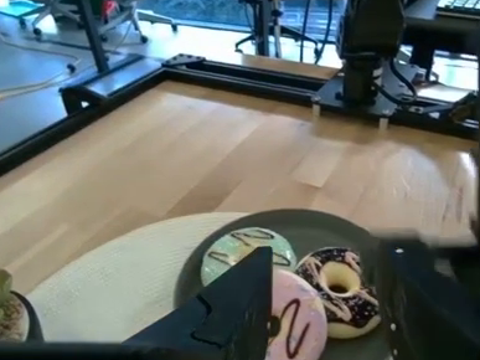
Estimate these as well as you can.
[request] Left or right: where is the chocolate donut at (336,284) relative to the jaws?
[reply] right
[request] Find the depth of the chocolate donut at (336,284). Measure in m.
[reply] 0.335 m
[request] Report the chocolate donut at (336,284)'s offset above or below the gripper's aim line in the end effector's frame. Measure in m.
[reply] 0.128 m down
